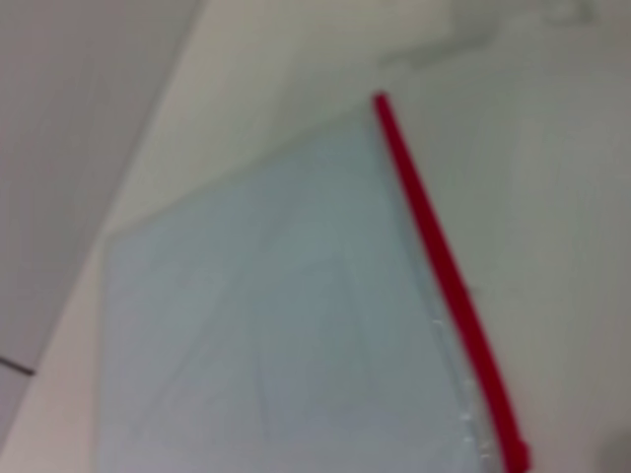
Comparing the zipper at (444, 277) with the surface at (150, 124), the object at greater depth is the surface at (150, 124).
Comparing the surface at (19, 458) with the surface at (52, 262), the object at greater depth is the surface at (52, 262).
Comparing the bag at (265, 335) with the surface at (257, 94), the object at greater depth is the surface at (257, 94).
